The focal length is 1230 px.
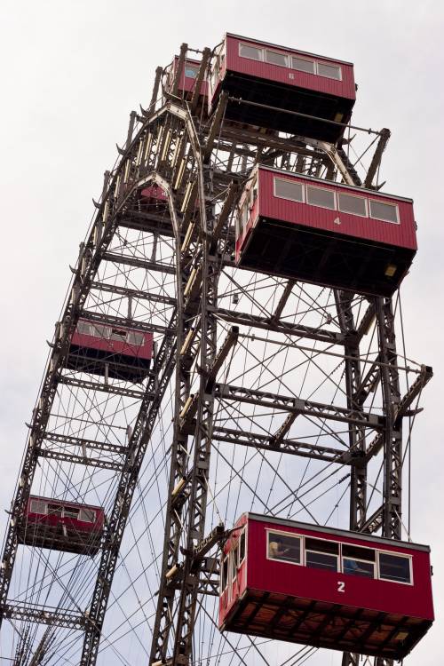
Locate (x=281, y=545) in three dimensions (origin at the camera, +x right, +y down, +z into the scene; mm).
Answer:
(1616, 5821, 33656)

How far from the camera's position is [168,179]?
49.7 metres

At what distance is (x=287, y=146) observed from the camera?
1806 inches

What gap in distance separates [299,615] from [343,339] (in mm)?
11841

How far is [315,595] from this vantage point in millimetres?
33031

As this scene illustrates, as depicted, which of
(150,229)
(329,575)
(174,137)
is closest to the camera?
(329,575)

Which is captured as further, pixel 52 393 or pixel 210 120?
pixel 52 393

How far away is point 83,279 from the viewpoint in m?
62.6

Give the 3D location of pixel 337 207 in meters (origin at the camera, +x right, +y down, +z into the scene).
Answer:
(3.70, -4.01, 39.25)

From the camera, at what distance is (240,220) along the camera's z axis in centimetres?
4094

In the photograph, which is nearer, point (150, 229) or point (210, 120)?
point (210, 120)

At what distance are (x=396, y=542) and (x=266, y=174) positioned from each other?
41.5 feet

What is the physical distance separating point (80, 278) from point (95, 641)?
20.2m

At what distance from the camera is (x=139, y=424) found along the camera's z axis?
67438 millimetres

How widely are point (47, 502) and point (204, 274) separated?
30880 millimetres

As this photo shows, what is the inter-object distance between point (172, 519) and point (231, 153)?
16121 mm

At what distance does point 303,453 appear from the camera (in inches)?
1613

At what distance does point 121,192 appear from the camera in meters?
57.3

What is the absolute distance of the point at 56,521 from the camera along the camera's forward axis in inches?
2657

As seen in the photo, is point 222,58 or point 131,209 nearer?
point 222,58

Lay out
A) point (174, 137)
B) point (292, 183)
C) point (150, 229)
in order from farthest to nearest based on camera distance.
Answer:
point (150, 229), point (174, 137), point (292, 183)

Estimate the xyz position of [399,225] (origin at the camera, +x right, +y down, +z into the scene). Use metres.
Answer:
(5.70, -3.47, 39.53)

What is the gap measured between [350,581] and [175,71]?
2662cm
